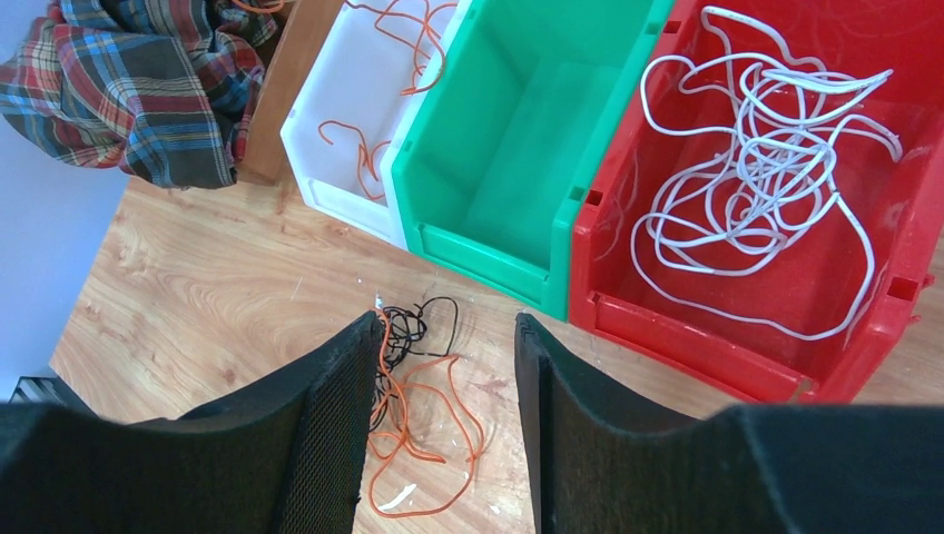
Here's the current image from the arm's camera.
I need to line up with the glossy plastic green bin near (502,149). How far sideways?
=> 1.2 inches to the right to line up with the glossy plastic green bin near (502,149).
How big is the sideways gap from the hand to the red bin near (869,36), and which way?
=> For the red bin near (869,36): 7.2 inches to the right.
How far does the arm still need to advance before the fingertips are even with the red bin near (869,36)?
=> Around 5.2 inches forward.
